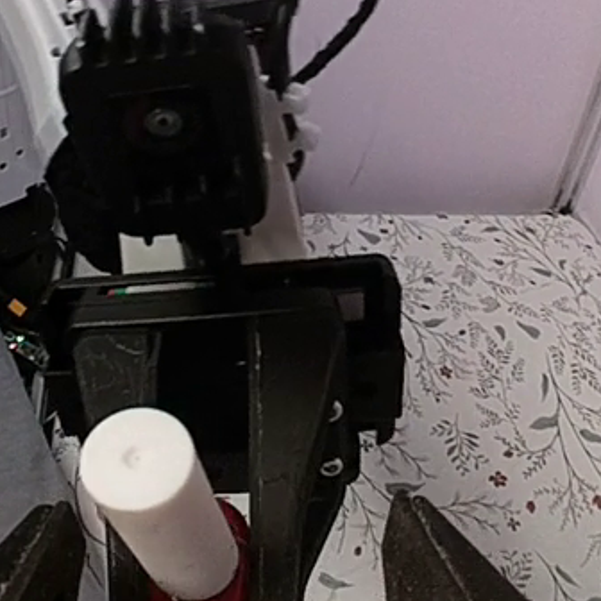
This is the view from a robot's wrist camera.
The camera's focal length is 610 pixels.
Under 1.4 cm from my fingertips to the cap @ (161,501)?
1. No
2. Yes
1

